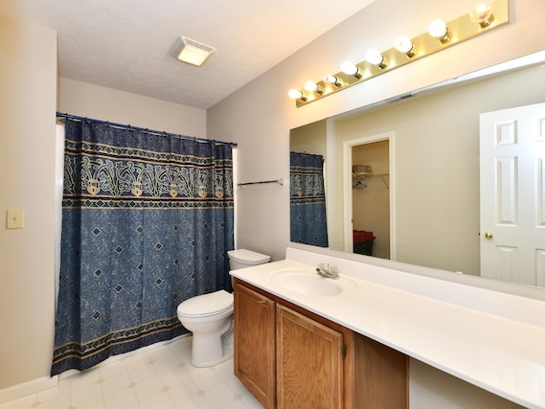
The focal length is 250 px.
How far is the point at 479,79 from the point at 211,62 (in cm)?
180

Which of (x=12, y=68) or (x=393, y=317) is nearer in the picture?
(x=393, y=317)

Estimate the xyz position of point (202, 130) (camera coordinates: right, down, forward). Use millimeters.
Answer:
(-868, -911, 3110)

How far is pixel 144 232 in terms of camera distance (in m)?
2.07

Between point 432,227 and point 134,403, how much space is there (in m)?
1.98

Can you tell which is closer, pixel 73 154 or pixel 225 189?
pixel 73 154

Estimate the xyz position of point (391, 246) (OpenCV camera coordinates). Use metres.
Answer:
(0.65, 0.23, 1.41)

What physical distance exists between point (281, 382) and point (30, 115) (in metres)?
2.18

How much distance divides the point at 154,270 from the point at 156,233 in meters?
0.32

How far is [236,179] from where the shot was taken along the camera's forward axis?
2611 millimetres

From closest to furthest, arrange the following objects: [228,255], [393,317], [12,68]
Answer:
[393,317], [12,68], [228,255]

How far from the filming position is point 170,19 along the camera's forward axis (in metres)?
1.57

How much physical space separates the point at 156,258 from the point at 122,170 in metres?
0.77

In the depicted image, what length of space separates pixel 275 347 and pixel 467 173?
124 cm

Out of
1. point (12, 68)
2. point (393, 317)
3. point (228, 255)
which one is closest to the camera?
point (393, 317)

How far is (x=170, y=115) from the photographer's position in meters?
2.86

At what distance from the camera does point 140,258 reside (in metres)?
2.06

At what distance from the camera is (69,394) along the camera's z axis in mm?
1594

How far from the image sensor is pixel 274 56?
2.00 meters

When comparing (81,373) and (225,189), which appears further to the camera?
(225,189)

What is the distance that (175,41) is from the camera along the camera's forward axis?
1782 mm

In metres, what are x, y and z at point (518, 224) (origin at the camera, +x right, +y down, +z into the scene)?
(0.97, 0.08, 1.03)

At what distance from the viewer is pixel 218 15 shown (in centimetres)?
155
